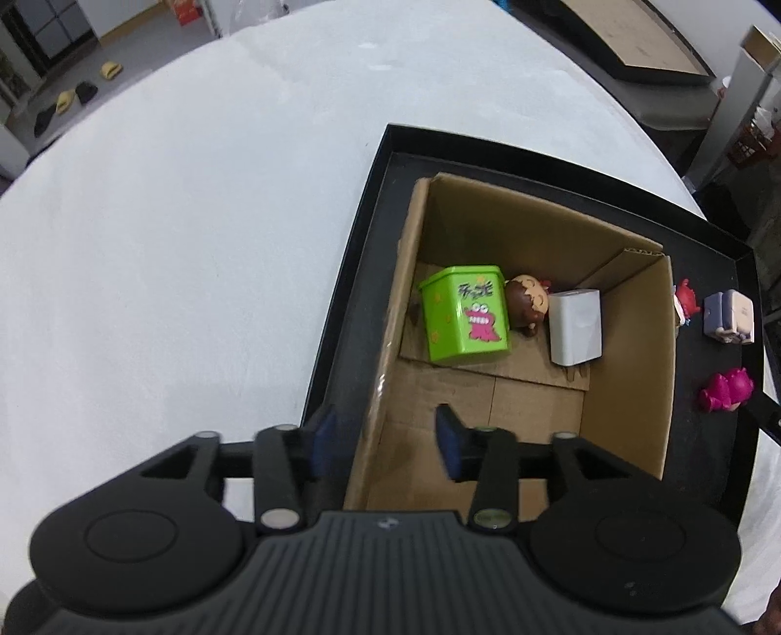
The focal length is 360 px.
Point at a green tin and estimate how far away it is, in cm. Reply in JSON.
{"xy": [464, 315], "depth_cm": 19.6}
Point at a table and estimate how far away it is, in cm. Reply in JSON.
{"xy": [171, 254], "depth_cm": 28.2}
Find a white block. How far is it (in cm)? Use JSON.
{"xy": [576, 327], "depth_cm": 21.3}
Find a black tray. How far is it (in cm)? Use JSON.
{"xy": [352, 273], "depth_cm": 26.0}
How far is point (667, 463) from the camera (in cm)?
22.3
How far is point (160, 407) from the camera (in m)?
0.245
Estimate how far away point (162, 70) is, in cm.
37.3
